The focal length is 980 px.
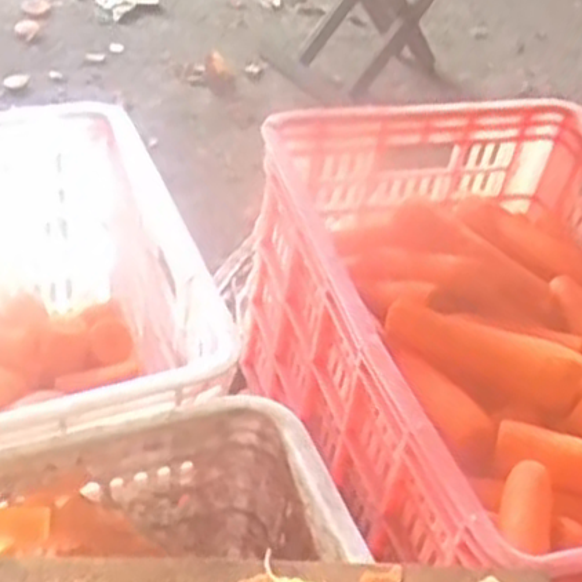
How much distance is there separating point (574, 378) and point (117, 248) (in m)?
0.437

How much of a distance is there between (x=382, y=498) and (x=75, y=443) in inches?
9.71

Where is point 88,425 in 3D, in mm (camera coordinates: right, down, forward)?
(-132, 88, 635)

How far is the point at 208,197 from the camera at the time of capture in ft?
4.320

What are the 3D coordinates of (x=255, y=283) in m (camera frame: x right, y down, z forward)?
(-0.035, -0.007, 0.979)

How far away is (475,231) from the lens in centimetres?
96.8

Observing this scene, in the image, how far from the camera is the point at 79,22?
60.93 inches

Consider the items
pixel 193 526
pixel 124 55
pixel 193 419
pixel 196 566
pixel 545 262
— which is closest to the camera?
pixel 196 566

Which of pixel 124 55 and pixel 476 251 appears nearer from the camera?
pixel 476 251

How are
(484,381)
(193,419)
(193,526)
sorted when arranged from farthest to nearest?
(484,381) > (193,526) > (193,419)

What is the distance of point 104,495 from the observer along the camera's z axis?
66.1cm

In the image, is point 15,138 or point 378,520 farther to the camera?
point 15,138

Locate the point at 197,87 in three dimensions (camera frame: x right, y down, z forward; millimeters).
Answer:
(-140, -306, 1480)

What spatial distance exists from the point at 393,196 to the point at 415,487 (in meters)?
0.380

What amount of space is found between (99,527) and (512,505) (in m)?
0.318

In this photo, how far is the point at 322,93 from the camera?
150.4cm

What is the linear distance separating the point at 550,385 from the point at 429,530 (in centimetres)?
21.0

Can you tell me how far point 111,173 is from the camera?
90.1 centimetres

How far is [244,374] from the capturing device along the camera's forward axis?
40.98 inches

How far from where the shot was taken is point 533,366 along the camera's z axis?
834mm

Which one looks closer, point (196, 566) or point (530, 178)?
point (196, 566)

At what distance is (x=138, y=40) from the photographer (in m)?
1.541

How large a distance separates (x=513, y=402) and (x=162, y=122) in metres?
0.765
